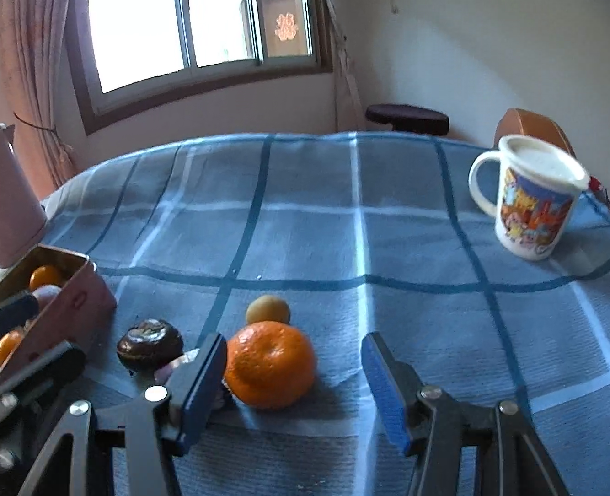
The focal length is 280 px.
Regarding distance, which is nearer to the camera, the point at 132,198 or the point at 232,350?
the point at 232,350

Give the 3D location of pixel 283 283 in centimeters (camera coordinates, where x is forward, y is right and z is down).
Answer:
(20.7, -1.6, 2.7)

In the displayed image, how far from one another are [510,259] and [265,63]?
6.076 feet

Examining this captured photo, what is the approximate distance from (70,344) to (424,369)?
18.6cm

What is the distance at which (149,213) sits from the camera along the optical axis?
0.988ft

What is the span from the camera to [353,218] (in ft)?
0.879

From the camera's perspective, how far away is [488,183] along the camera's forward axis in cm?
25.3

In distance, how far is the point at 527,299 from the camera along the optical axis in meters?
0.172

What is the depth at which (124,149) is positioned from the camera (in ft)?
3.272

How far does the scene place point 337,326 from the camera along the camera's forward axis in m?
0.170

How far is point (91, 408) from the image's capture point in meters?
0.054

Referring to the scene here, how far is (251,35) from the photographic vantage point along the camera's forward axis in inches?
54.93

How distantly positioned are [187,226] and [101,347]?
150 millimetres

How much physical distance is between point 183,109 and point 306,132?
104.5cm

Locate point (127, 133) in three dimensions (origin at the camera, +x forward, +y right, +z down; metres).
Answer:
(0.984, -0.773, -0.525)

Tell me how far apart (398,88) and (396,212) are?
2.327 metres

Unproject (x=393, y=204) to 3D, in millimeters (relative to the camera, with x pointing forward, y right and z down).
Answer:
(278, 91, -46)

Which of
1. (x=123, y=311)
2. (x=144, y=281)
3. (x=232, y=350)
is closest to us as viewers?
(x=232, y=350)

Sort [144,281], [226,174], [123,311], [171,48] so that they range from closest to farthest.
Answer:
[123,311] → [144,281] → [226,174] → [171,48]

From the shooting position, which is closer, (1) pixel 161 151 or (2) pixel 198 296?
(2) pixel 198 296

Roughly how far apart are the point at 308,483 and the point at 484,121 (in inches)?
96.72

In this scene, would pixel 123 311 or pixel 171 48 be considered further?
pixel 171 48

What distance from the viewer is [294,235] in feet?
0.826
